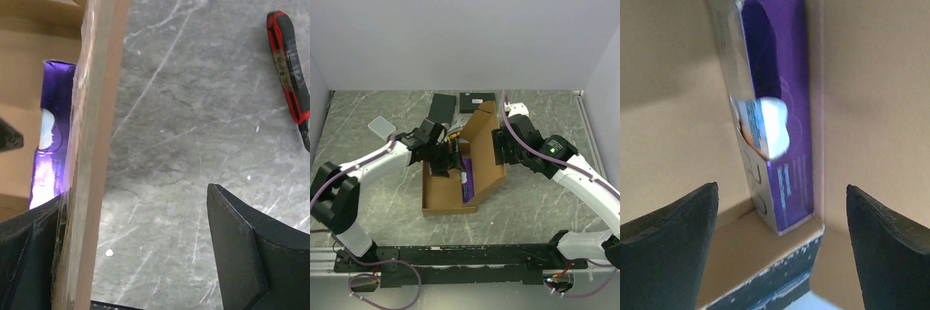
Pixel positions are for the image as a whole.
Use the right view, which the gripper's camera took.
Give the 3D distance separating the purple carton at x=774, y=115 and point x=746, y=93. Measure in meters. Roughly 0.023 m.
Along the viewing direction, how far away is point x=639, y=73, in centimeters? Close to 17.6 cm.
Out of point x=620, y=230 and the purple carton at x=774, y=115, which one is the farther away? I think the purple carton at x=774, y=115.
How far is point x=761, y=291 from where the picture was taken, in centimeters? Roughly 37.1 cm from the viewpoint.
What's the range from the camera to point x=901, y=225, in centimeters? 8.8 cm or so.
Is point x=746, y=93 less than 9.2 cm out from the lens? No.
